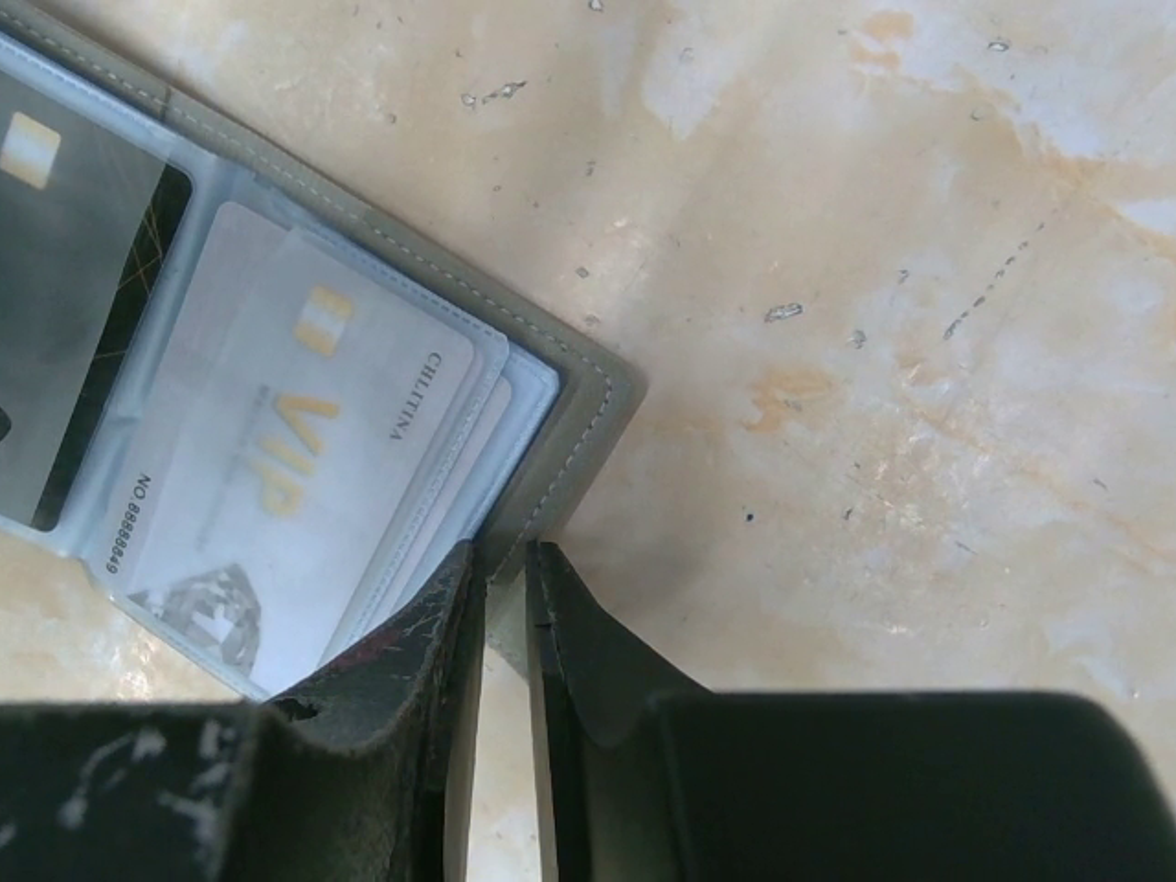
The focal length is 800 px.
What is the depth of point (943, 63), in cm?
12.0
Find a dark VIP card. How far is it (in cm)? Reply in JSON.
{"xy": [10, 210], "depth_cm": 14.3}
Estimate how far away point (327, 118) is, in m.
0.145
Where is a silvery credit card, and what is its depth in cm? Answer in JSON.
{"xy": [340, 368], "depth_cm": 14.2}
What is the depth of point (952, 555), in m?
0.136
